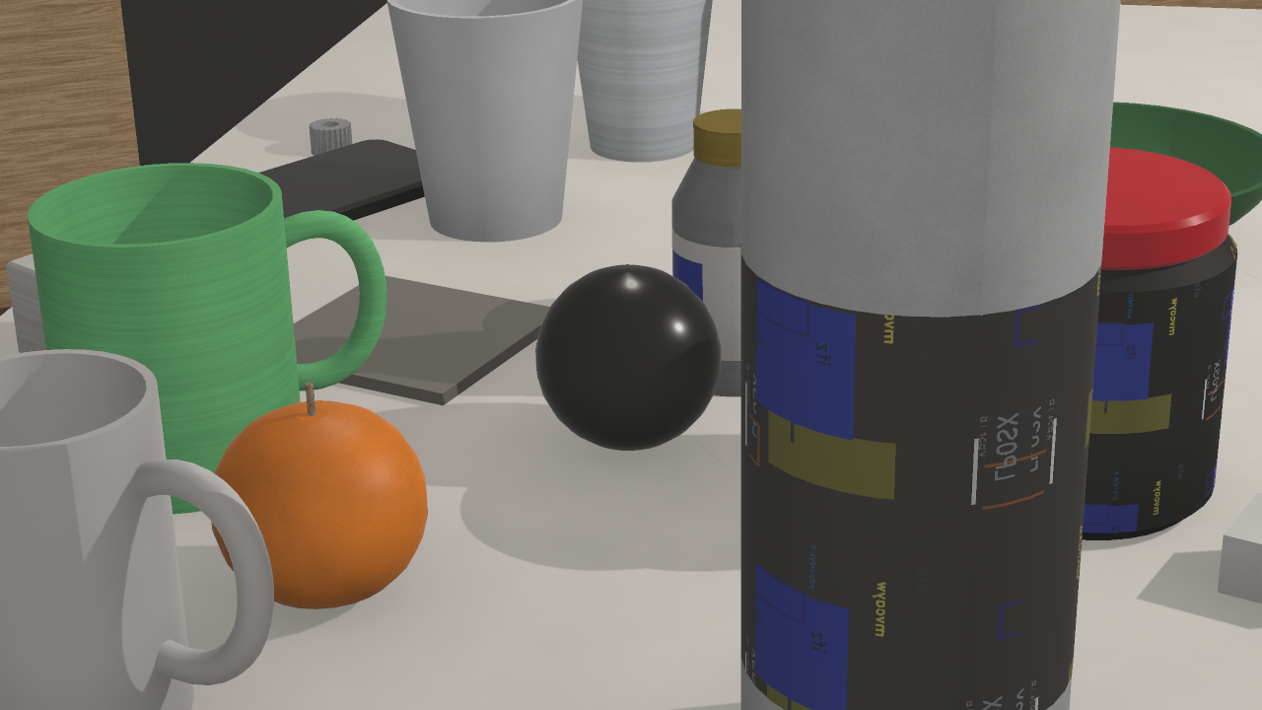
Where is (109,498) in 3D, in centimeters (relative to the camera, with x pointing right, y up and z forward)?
(-14.0, -3.8, 57.9)

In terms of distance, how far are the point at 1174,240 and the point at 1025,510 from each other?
186mm

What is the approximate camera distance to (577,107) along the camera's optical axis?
45.94 inches

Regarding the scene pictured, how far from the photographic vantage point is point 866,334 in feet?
1.631

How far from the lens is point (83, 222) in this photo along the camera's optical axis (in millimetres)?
772

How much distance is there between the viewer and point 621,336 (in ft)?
2.440

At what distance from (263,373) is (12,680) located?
0.179 m

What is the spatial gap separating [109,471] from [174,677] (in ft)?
0.223

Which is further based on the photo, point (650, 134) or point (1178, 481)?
point (650, 134)

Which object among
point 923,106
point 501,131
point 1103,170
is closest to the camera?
point 923,106

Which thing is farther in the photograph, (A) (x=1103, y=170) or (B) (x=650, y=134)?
(B) (x=650, y=134)

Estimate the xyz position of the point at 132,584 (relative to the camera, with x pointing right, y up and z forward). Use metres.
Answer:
(-0.137, -0.063, 0.593)

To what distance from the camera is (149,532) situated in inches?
23.41

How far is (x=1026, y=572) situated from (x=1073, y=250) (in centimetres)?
8.2

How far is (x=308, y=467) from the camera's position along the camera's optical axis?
0.651 metres

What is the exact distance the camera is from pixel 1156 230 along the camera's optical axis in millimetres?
669

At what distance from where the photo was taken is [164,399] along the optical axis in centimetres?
72.7
